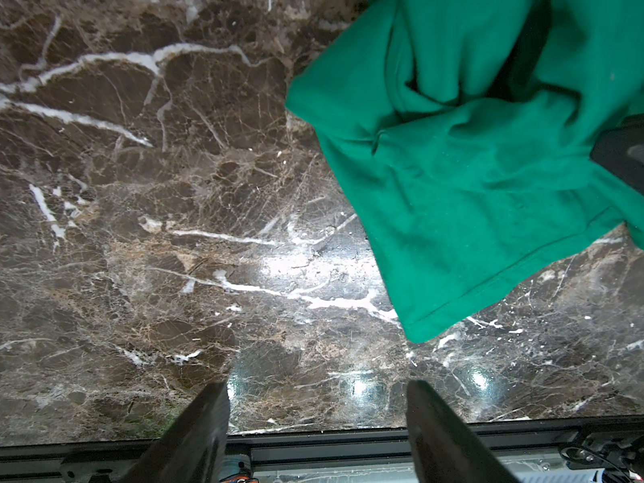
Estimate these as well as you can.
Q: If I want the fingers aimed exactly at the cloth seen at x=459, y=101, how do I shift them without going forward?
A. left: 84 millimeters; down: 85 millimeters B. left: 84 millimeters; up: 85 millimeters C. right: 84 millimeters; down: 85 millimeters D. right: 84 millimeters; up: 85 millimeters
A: D
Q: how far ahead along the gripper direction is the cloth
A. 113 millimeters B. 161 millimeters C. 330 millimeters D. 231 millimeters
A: A
